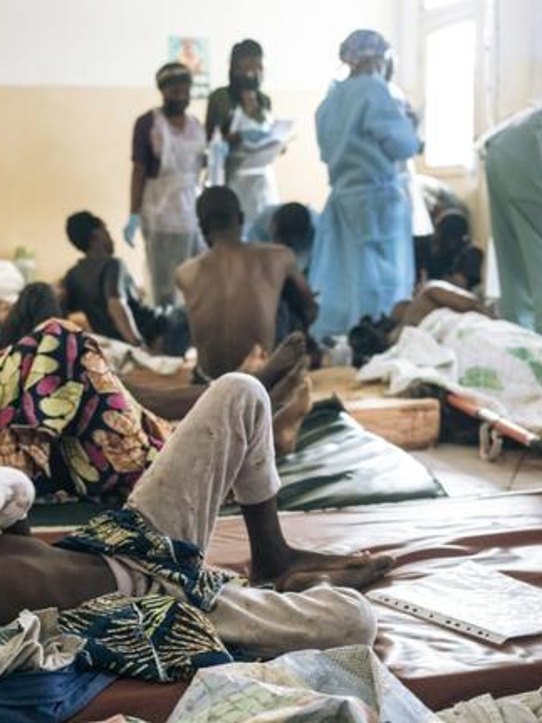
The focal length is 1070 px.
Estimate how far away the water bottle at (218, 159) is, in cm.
653.1
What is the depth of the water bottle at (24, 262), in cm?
848.4
